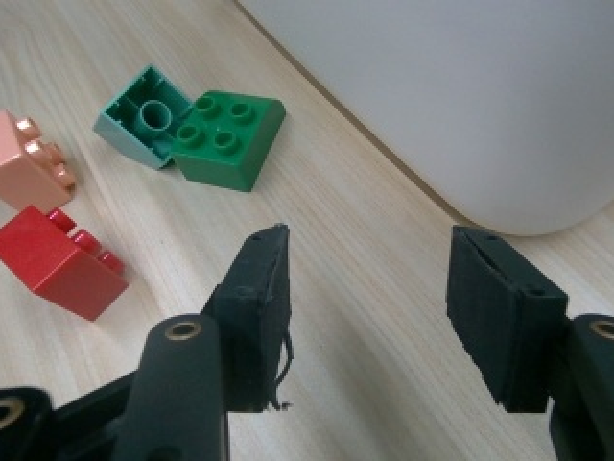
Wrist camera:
i need the depth for the salmon brick at pixel (x=12, y=158)
Reply in plain English. The camera is separated from the salmon brick at pixel (x=12, y=158) by 16.4 cm.
I need to know which of the light green brick at pixel (x=144, y=116) and pixel (x=607, y=323) is farther from the camera. Reply in plain English. Between the light green brick at pixel (x=144, y=116) and pixel (x=607, y=323), the object deeper in the scene is the light green brick at pixel (x=144, y=116).
what is distance of the dark green brick at pixel (x=225, y=141) to the camera
Reply in plain English. The dark green brick at pixel (x=225, y=141) lies at roughly 17.2 cm from the camera.
What's the length of the vector from pixel (x=306, y=375) to the salmon brick at pixel (x=12, y=158)? Reply in plain English. The vector from pixel (x=306, y=375) to the salmon brick at pixel (x=12, y=158) has a length of 13.7 cm.
The light green brick at pixel (x=144, y=116) to the dark green brick at pixel (x=225, y=141), how far? Reply in plain English. A string stretched from the light green brick at pixel (x=144, y=116) to the dark green brick at pixel (x=225, y=141) would measure 4.4 cm.
What's the distance between pixel (x=426, y=315) and pixel (x=542, y=116)? Reply in plain English. As the crow flies, pixel (x=426, y=315) to pixel (x=542, y=116) is 7.6 cm.
Distance from camera to pixel (x=426, y=315): does it exceed 10 cm? (yes/no) yes
